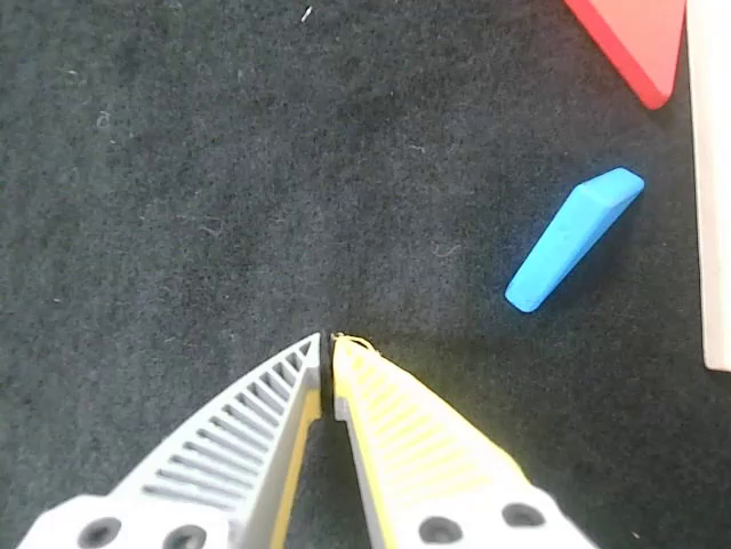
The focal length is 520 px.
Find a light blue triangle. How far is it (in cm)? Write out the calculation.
Location: (572, 238)
Endpoints: (508, 301), (626, 169)
Apparent span = √((626 − 508)² + (301 − 169)²) = 177 px
Physical span ≈ 4.6 cm
Distance = focal length × physical span ÷ apparent span = 520 × 4.6 ÷ 177 = 13.5 cm
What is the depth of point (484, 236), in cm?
13.8
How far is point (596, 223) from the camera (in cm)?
12.1
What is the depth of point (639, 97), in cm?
14.0
